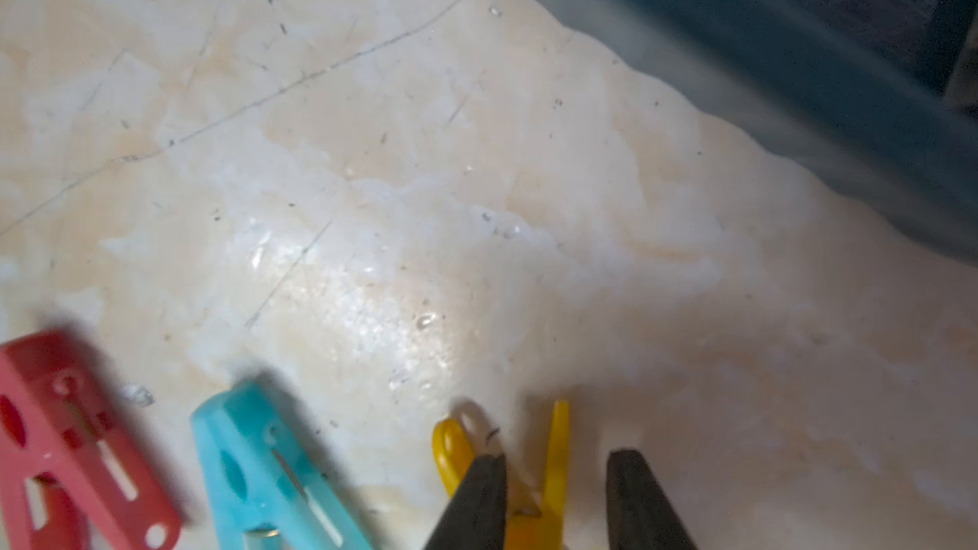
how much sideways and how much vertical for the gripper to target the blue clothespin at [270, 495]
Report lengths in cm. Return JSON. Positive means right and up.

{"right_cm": -6.2, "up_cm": -0.5}

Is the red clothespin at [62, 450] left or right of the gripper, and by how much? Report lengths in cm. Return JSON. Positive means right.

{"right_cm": -10.7}

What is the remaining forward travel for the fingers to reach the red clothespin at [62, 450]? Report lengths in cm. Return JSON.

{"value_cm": 0.5}

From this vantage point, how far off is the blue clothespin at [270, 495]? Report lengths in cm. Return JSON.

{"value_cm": 10.0}

